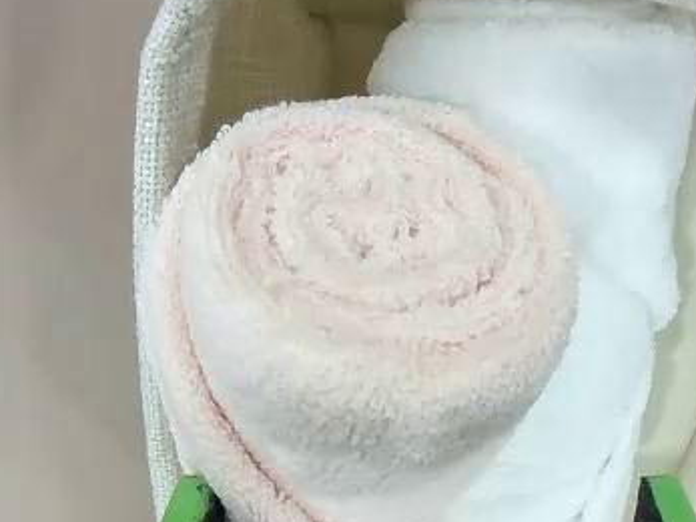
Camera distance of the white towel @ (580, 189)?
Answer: 156 millimeters.
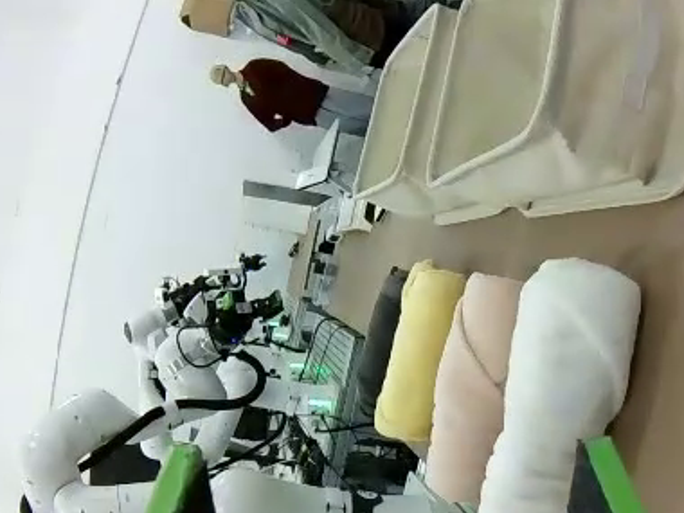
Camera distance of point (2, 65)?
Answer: 4368 millimeters.
